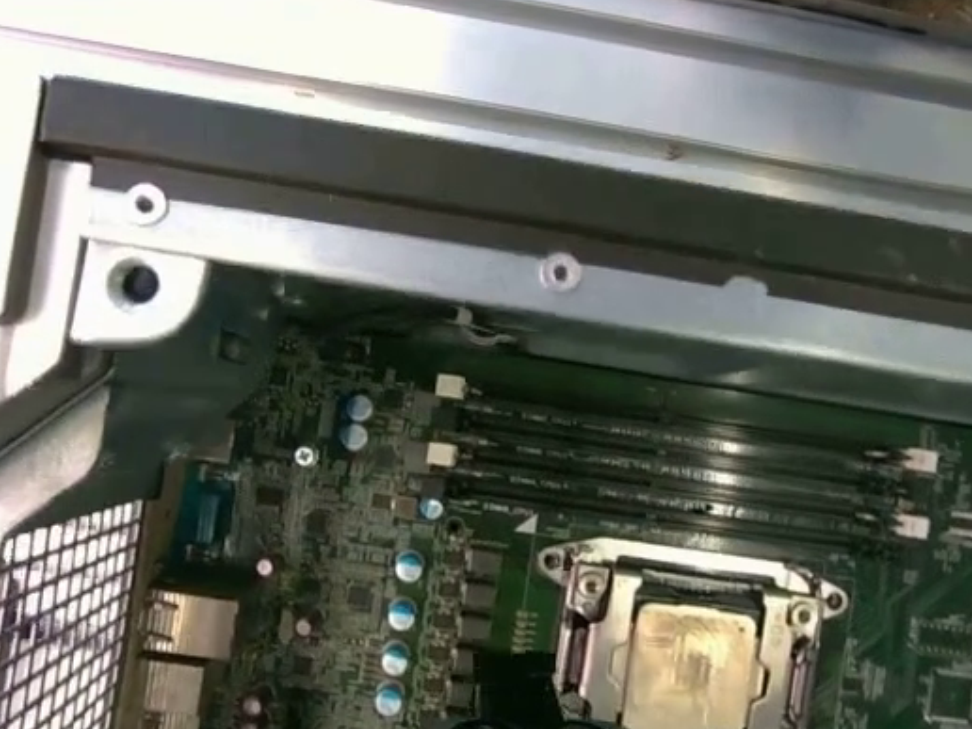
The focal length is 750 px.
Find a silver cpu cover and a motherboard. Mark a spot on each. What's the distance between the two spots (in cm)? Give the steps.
Silver cpu cover: pixel (684, 641), depth ≈ 23.2 cm
Motherboard: pixel (824, 584), depth ≈ 24.0 cm
Difference across the image ≈ 5.0 cm
Depth difference = 24.0 − 23.2 = 0.8 cm
Distance = √(difference across the image² + depth difference²) = √(5.0² + 0.8²) = 5.1 cm
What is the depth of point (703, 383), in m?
0.240
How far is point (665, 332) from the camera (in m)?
0.091
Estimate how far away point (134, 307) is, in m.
0.090
